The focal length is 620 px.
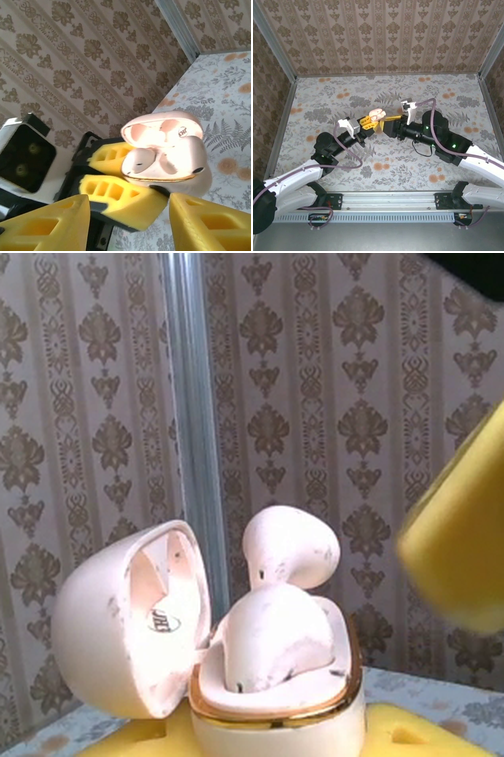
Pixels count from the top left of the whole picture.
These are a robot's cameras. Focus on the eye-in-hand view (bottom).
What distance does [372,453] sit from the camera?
2.566 feet

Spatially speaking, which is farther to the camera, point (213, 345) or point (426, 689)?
point (213, 345)

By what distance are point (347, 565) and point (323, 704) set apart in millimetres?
767

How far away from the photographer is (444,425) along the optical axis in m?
0.723

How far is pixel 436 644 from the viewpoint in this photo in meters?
0.783

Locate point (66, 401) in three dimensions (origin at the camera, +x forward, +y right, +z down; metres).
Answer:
(0.747, -0.222, -0.123)

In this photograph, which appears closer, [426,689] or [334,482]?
[426,689]

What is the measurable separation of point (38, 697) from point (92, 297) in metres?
0.487

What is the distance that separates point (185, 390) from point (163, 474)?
0.412 feet

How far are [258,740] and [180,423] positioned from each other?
851 millimetres

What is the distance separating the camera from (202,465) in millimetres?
918

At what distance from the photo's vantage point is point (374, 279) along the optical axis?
2.420 feet

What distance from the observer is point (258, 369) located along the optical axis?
853 millimetres

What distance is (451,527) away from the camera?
0.103 meters

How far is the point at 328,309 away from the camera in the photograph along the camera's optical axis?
77.9 cm

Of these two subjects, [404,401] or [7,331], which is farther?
[404,401]

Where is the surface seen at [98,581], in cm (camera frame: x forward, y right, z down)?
(8.8, -2.2, 1.1)

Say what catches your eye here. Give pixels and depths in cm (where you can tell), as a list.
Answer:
- earbuds (272,635): 8.5 cm
- shiny metal post (181,341): 88.5 cm
- shiny gold metallic band (277,722)
